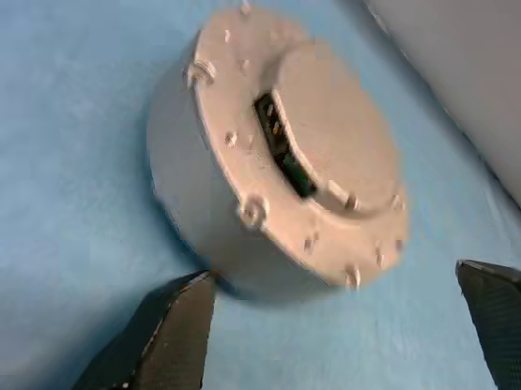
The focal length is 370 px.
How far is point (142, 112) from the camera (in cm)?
11.8
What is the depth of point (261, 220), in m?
0.09
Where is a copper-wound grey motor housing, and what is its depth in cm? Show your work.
Position in the image: (283, 189)
Edges: (196, 38), (349, 285)
Span in pixels = √((349 - 196)² + (285 - 38)²) = 291 px
Real span ≈ 7.8 cm
Depth = focal length · real span / span in pixels = 370 · 7.8 / 291 = 9.9 cm
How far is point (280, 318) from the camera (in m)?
0.13
